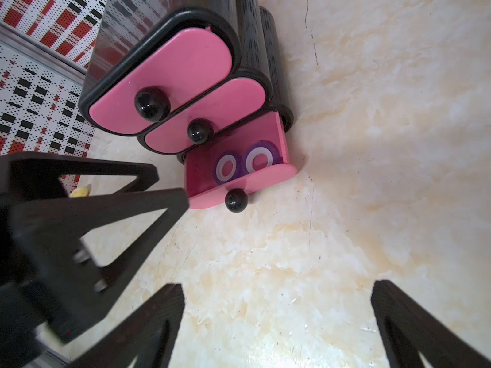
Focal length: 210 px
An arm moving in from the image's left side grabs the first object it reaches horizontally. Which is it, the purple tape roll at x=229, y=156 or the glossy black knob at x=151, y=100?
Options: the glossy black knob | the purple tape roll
the glossy black knob
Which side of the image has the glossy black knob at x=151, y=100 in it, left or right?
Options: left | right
left
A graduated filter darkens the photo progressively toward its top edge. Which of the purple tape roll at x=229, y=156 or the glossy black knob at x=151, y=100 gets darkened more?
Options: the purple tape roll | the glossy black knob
the glossy black knob
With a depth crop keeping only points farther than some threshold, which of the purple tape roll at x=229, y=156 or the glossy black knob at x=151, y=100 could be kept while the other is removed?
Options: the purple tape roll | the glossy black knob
the purple tape roll
